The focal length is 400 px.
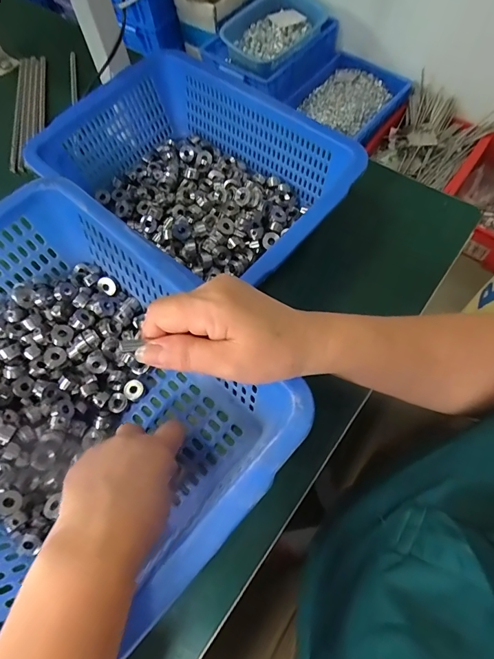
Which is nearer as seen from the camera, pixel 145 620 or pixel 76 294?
pixel 145 620

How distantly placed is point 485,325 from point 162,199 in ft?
1.152

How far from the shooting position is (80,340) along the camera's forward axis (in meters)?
0.393

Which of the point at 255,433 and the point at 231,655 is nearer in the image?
the point at 255,433

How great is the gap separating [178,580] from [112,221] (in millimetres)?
292

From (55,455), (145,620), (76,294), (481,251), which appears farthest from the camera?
(481,251)

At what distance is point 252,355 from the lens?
250 mm

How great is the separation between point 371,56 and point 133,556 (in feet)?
7.660

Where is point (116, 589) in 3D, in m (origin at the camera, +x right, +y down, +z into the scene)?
(-0.074, 0.148, 0.233)

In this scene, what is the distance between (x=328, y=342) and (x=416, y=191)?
0.347m

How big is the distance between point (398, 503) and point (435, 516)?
0.056 metres

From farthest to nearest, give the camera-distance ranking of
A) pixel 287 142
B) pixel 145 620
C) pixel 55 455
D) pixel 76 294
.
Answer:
pixel 287 142, pixel 76 294, pixel 55 455, pixel 145 620

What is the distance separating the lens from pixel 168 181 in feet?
1.574

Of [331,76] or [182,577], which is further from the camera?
[331,76]

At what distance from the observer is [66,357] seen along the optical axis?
39.4 centimetres

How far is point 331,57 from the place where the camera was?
165.1 centimetres

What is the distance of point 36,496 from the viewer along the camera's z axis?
34.7cm

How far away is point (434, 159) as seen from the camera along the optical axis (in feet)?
4.652

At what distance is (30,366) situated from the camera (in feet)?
1.267

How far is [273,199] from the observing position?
1.550 ft

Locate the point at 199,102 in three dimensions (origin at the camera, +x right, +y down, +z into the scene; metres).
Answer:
(-0.060, -0.289, 0.514)

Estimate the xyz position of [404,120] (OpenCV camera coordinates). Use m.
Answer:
(0.612, -0.816, 1.562)

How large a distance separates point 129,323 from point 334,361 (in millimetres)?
227
